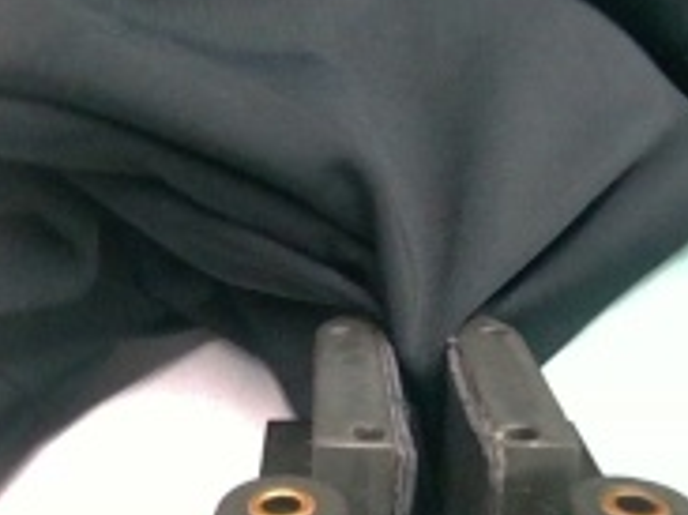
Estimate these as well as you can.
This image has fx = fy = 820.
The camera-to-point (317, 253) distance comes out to 12.6 centimeters.
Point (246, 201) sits 12.2 centimeters from the camera.
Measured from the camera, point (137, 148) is 11.8 centimeters away.
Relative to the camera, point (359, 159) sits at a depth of 11.3 centimeters.
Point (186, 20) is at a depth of 11.9 centimeters.
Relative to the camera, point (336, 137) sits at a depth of 11.3 centimeters.
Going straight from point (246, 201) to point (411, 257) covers 2.6 centimeters.
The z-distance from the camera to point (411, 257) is 11.6 centimeters.
